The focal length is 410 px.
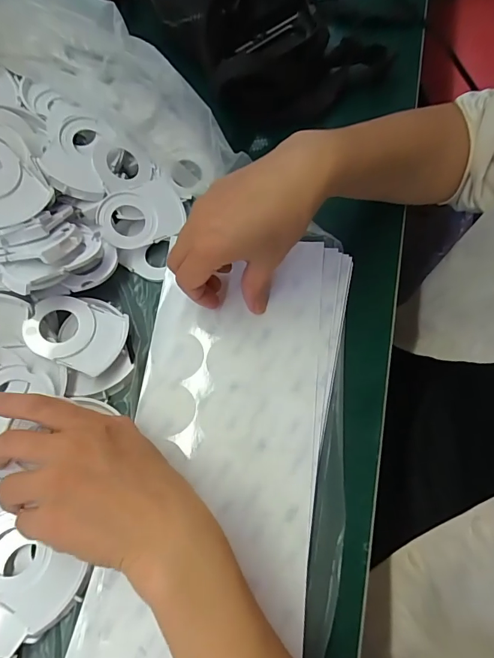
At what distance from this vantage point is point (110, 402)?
329mm

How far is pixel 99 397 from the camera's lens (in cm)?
32.8

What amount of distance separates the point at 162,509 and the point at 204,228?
173 mm

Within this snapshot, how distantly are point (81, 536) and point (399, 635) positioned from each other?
307 millimetres

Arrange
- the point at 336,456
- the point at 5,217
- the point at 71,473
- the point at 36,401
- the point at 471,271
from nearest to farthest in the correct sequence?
1. the point at 71,473
2. the point at 36,401
3. the point at 336,456
4. the point at 5,217
5. the point at 471,271

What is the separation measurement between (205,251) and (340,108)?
261 mm

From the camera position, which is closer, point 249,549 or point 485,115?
point 249,549

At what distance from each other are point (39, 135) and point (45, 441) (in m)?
0.285

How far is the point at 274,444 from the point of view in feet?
0.980

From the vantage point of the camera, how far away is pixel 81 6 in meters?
0.377

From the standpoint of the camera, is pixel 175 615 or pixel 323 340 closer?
pixel 175 615

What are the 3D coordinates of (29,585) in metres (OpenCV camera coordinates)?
(-0.144, 0.170, 0.274)

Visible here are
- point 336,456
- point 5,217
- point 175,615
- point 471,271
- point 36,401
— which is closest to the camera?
point 175,615

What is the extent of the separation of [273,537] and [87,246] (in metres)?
0.267

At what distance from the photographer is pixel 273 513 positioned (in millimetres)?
283

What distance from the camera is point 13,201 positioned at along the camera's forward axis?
1.104 ft

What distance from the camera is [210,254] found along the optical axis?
279 mm

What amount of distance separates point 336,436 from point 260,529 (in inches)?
3.28

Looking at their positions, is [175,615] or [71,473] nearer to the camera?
[175,615]

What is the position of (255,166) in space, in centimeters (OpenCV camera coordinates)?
(0.6, -10.9, 27.7)

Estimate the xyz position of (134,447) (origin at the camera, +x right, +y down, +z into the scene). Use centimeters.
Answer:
(-6.8, 7.2, 25.1)

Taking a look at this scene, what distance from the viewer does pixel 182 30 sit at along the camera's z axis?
437mm

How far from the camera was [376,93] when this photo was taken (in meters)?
0.435
